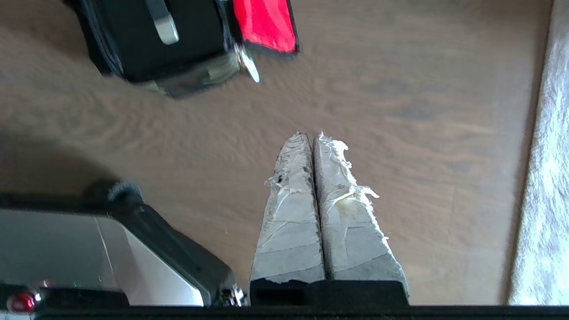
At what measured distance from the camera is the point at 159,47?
43.8 cm

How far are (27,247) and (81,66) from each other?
0.390 metres

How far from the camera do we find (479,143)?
22.94 inches

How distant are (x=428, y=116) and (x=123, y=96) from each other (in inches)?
24.53

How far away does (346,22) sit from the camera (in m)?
0.569

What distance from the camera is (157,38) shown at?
1.431ft

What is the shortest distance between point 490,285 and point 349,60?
22.40 inches

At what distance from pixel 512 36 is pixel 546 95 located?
13.8cm

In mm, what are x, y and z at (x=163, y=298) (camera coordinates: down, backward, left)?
(178, -376, 160)

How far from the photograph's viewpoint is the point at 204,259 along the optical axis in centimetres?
43.2

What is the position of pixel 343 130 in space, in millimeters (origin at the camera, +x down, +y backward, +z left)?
(-65, -585, -118)

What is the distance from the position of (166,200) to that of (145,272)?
0.845 ft

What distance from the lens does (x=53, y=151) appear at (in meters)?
0.600

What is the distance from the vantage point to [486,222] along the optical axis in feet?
1.973

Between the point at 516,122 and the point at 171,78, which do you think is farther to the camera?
the point at 516,122

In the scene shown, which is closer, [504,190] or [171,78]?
[171,78]

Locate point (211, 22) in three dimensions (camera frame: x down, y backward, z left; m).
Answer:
(-0.214, -0.436, 0.113)

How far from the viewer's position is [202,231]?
61.2 centimetres

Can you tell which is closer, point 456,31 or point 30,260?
point 30,260

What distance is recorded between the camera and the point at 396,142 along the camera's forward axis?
0.585 metres

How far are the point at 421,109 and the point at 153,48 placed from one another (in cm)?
50.2
